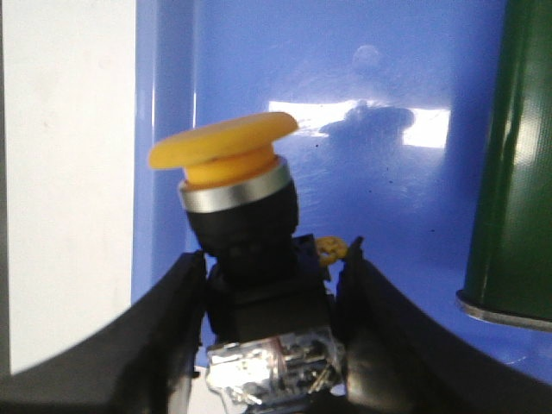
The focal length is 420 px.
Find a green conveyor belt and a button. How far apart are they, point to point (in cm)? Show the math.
Green conveyor belt: at (509, 155), depth ≈ 17.9 cm
Button: at (246, 250), depth ≈ 10.7 cm
Difference in the image plane ≈ 10.9 cm
Depth difference = 17.9 − 10.7 = 7.2 cm
Total distance = √(difference in the image plane² + depth difference²) = √(10.9² + 7.2²) = 13.1 cm
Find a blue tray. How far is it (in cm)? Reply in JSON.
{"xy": [345, 78], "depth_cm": 25.2}
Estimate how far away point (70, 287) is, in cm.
33.7
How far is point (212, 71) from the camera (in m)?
0.27
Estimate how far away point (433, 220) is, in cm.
25.0
